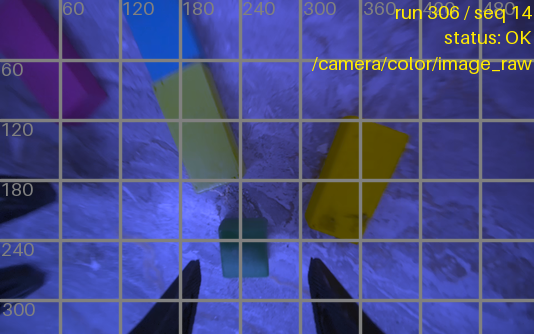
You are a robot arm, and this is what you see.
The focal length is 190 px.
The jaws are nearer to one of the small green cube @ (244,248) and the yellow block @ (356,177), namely the small green cube.
